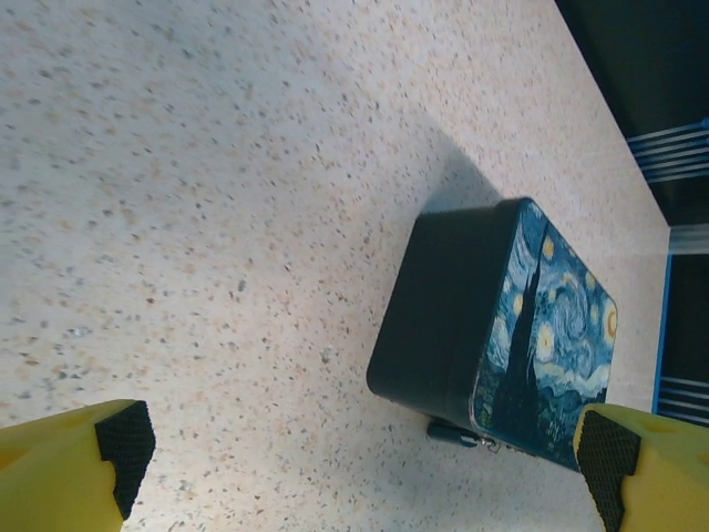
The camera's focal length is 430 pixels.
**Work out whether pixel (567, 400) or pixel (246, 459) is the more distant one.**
Pixel (567, 400)

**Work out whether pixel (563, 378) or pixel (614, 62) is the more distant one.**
Pixel (614, 62)

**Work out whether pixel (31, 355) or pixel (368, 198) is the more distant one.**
Pixel (368, 198)

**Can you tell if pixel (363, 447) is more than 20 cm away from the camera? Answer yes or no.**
Yes

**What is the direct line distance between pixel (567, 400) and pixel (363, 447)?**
13.2 cm

